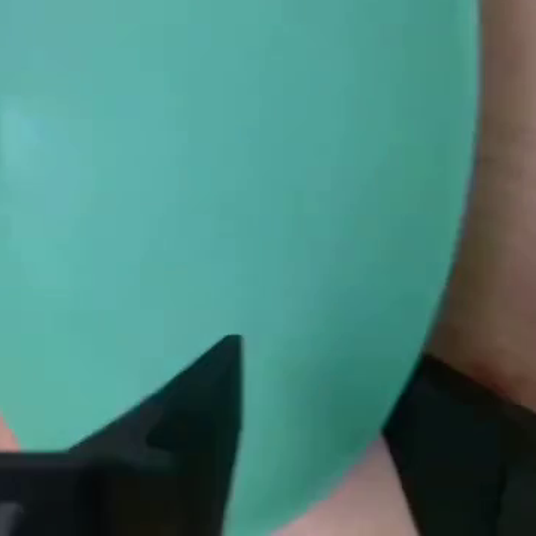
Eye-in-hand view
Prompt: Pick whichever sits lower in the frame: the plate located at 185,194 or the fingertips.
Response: the fingertips

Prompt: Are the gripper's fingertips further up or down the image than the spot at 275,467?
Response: up

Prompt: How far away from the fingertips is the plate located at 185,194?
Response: 50 mm

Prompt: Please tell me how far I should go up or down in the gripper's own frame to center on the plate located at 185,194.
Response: 31 mm up

